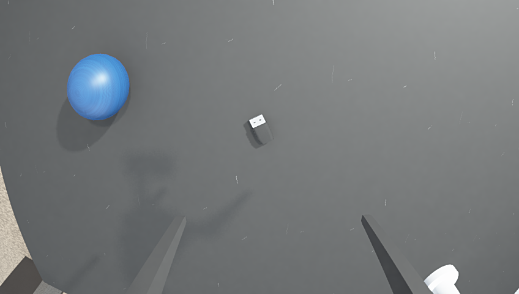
(1) Relative to my fingertips, how far to the side is the ball? [mm]
Solution: left: 149 millimetres
(2) Measure the sideways offset of the plug from the jaws. [mm]
Solution: left: 7 millimetres
(3) Sideways distance, fingertips to the point at <428, 73>? [mm]
Solution: right: 187 millimetres
(4) If the end effector wanted to touch the point at <32, 69>, how should it shift along each of its own axes? [mm]
Solution: left: 315 millimetres / up: 96 millimetres / forward: 146 millimetres
(5) Relative to the hand, does the point at <215, 46> fall on the left or right?
Solution: left
(6) As viewed from the wrist camera, by how much is the point at <215, 46> above or below the gripper's line? [mm]
Solution: up: 90 millimetres
(7) how far till the fingertips are even with the plug
[mm]
Solution: 142 millimetres
